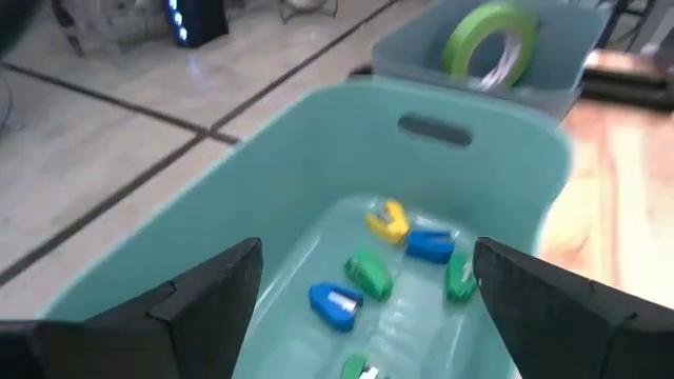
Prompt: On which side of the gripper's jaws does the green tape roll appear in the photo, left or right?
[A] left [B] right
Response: B

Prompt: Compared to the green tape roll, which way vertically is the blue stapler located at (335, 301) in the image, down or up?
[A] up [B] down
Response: B

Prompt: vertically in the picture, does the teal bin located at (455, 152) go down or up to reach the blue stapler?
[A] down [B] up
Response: A

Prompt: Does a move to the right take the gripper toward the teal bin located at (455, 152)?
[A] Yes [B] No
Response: A

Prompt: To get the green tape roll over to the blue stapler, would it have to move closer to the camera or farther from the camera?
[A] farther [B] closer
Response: B

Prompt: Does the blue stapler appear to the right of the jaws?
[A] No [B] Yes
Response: A

